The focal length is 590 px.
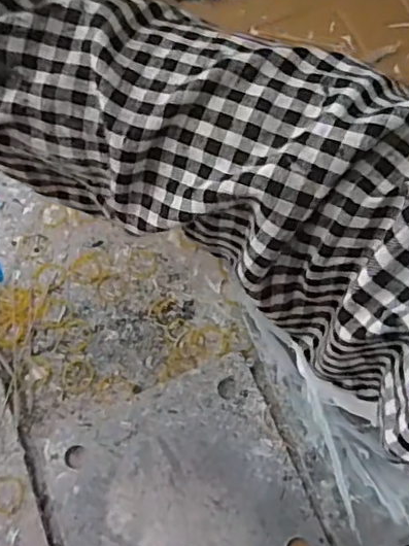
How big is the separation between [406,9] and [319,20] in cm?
10.3

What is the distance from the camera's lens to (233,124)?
0.216 metres

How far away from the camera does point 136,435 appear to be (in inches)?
20.39

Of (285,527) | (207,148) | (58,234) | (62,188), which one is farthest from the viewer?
(58,234)

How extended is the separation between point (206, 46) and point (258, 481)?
380 mm

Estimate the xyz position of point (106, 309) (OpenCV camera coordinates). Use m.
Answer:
(-0.092, 0.034, 0.573)

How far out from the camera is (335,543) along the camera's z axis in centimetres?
47.7

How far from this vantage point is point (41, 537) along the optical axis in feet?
1.587

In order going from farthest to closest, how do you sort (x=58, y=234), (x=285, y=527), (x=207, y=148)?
1. (x=58, y=234)
2. (x=285, y=527)
3. (x=207, y=148)

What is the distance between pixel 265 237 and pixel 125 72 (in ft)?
0.266

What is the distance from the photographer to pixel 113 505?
0.499 meters

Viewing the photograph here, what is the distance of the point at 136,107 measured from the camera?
22.1cm

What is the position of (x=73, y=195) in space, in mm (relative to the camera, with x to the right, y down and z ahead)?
(-64, -39, 297)

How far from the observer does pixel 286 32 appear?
68.5cm

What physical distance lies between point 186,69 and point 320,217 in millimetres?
76

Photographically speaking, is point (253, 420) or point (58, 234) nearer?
point (253, 420)

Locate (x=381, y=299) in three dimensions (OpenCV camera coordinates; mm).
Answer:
(61, 9, 203)

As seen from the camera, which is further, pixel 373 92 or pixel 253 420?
pixel 253 420

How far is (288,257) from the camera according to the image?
23.5 centimetres

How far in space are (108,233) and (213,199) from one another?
0.401 meters

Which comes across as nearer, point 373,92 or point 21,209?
point 373,92

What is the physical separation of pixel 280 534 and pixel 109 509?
140 mm

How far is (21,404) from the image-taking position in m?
0.532
